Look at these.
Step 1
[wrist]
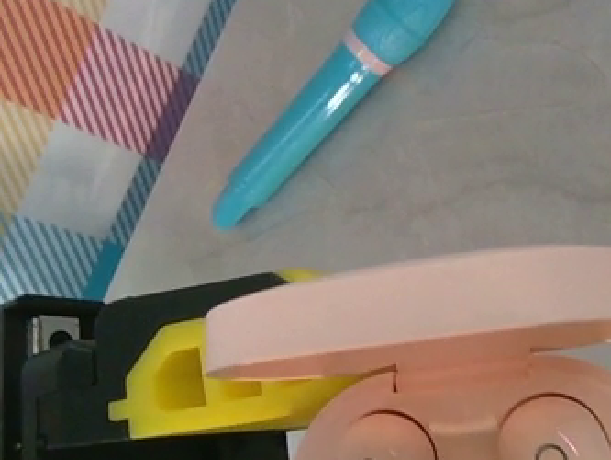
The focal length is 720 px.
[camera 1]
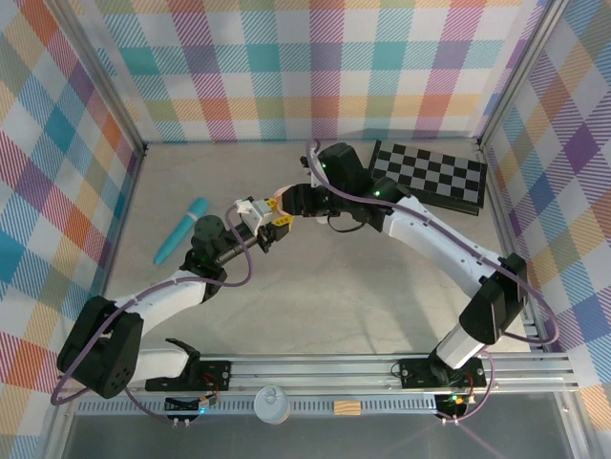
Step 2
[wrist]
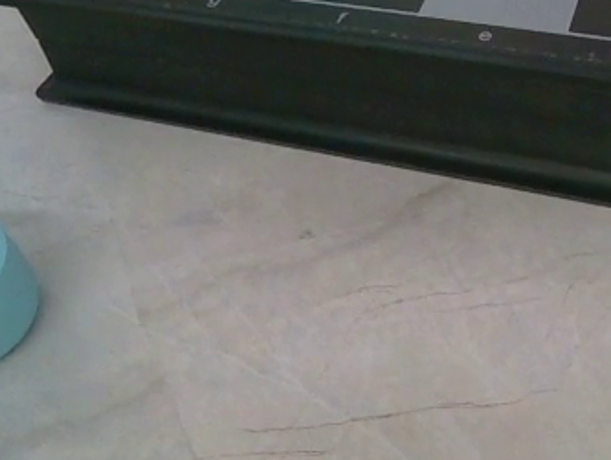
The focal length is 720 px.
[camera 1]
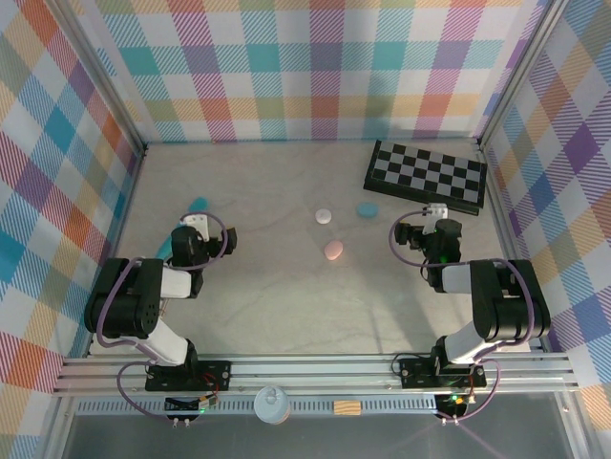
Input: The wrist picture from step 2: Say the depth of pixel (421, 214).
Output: 20.2 cm or so.
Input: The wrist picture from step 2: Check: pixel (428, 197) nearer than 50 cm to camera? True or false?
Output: true
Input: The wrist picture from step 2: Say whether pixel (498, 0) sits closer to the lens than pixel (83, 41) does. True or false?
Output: true
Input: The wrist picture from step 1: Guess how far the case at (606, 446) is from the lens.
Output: 9.0 cm, roughly.
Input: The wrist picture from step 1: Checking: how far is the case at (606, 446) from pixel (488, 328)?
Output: 3.3 cm
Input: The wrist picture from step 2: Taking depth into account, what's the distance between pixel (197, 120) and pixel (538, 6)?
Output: Straight line: 11.1 cm.
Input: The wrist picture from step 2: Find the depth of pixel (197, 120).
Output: 23.8 cm or so.
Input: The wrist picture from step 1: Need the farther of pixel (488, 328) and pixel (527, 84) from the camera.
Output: Pixel (527, 84) is the farther one.
